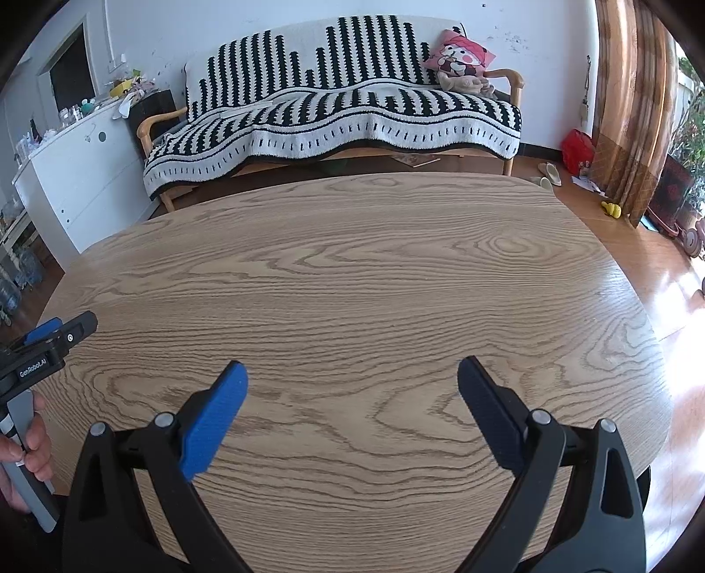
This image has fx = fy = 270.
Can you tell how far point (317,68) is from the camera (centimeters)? 103.3 centimeters.
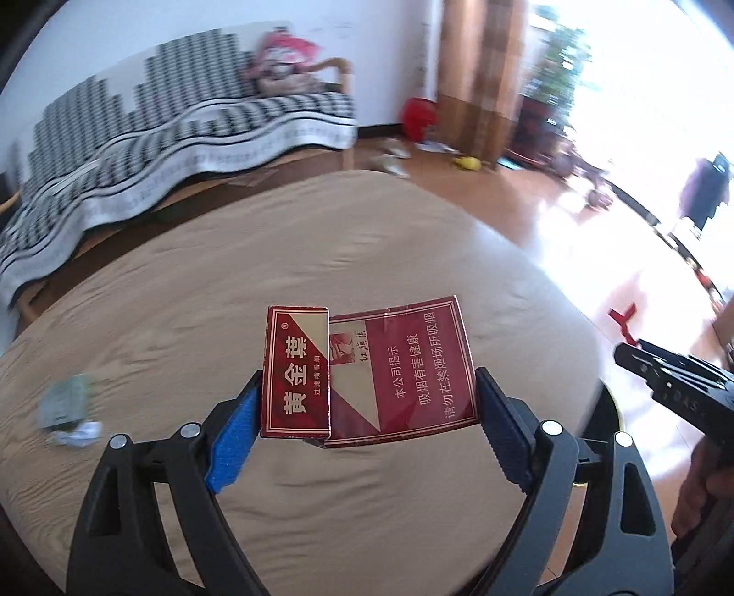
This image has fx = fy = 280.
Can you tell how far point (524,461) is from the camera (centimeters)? 6.1 centimeters.
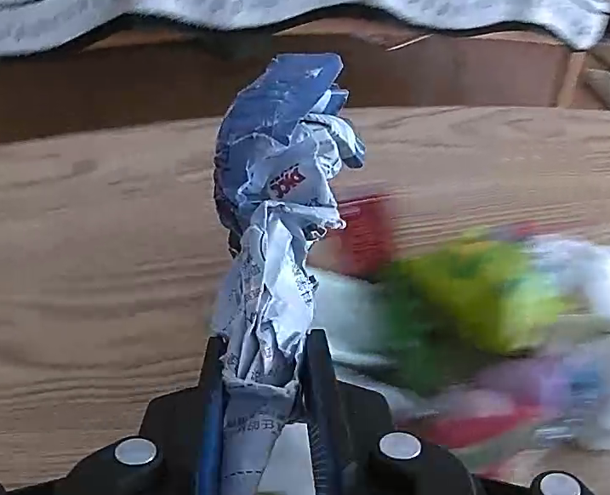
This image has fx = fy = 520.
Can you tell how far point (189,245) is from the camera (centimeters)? 33.7 centimeters.
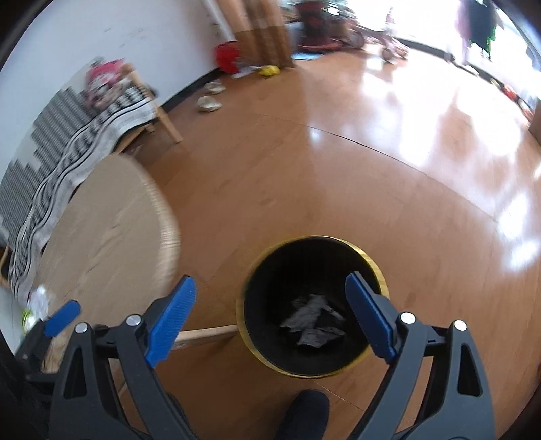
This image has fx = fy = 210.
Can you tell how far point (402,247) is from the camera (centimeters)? 53.7 centimeters.
